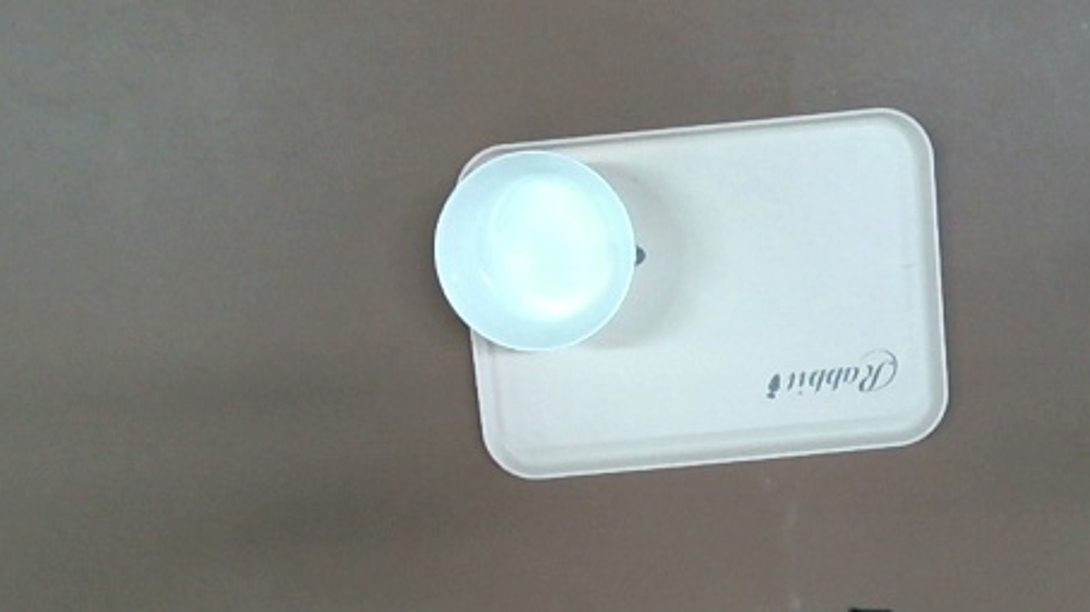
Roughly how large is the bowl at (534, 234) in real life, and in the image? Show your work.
Actual size ≈ 11.9 cm
Opposite edges: (435, 250), (635, 250)
Apparent size = 635 − 435 = 200 px
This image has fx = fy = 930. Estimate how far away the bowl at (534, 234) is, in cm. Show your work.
Depth = focal length × actual size ÷ apparent size = 930 × 11.9 ÷ 200 = 55.3 cm
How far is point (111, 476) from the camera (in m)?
0.624
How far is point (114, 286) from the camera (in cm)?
61.1
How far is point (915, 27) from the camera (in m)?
0.587
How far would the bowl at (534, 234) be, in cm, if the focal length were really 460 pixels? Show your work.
Depth = focal length × actual size ÷ apparent size = 460 × 11.9 ÷ 200 = 27.4 cm
